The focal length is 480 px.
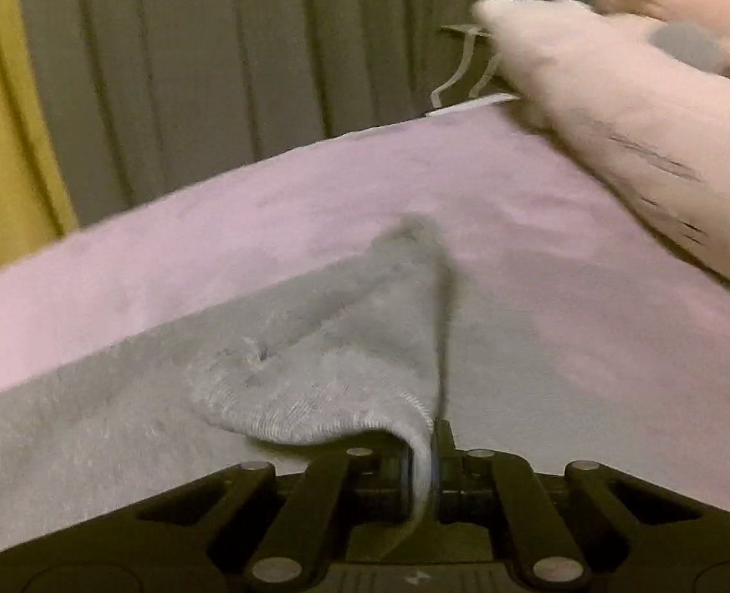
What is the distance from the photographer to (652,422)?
23.7 centimetres

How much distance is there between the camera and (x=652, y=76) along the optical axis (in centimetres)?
32.4

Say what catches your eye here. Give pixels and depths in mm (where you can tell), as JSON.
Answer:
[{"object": "bedspread", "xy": [570, 333], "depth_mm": 293}, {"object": "pants", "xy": [321, 372]}, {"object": "long pink plush toy", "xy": [718, 167], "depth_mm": 273}]

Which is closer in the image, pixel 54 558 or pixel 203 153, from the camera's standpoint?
pixel 54 558

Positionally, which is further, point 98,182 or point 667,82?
point 98,182

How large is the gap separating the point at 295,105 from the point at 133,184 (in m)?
0.458

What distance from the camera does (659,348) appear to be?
276mm

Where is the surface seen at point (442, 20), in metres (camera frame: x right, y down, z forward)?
(0.198, -0.789, 1.175)

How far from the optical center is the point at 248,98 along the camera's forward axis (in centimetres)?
109.3

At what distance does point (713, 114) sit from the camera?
0.279m

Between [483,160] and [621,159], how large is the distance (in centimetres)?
16.1

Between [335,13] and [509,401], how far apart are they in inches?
44.30

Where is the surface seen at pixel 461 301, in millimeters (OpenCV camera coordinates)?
(66, 4, 321)

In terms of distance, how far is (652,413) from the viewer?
241 mm

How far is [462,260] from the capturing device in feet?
1.154

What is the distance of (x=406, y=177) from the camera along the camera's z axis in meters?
0.460

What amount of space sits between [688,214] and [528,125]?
0.292 metres
